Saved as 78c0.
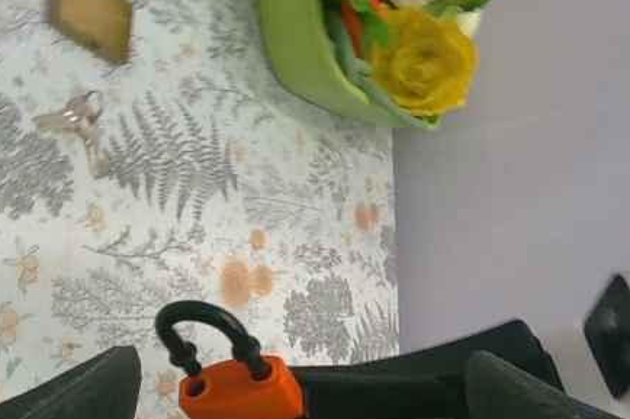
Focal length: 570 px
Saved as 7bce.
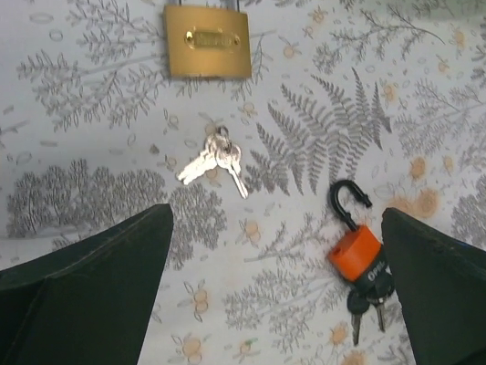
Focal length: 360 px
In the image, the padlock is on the right.
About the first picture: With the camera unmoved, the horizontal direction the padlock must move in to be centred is right.
